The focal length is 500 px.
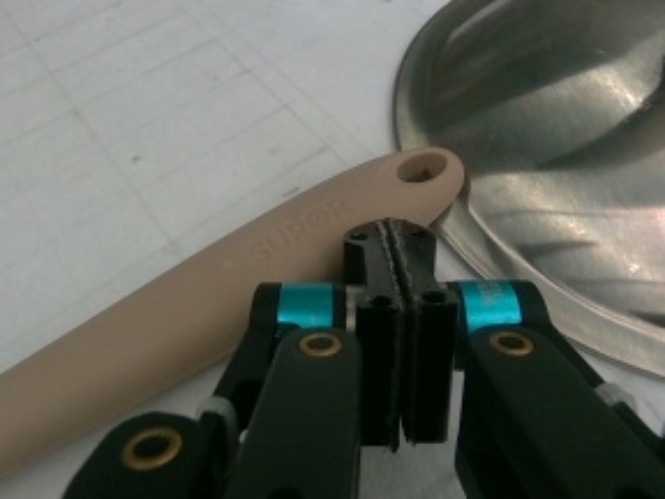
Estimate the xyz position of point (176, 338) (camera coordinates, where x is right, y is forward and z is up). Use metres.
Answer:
(-0.026, 0.084, -0.015)

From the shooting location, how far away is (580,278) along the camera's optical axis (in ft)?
0.355

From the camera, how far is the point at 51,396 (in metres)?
0.080

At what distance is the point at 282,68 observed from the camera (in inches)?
5.98

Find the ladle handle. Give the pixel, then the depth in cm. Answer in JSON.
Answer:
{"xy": [190, 306], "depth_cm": 8.6}

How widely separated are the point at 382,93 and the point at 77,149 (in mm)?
87

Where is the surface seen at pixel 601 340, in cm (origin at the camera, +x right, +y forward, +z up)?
(5.5, 10.2, -1.9)

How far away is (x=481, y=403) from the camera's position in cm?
6.2

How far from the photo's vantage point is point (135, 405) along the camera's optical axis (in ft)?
0.285

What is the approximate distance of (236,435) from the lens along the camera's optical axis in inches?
2.56

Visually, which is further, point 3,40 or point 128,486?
point 3,40

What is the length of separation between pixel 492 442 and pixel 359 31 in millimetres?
136

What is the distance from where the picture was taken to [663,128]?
127mm

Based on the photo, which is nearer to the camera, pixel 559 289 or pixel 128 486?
pixel 128 486

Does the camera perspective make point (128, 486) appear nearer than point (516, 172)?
Yes

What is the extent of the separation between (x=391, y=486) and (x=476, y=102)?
10.0 centimetres

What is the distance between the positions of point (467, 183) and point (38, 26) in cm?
15.0

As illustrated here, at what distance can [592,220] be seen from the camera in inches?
4.57
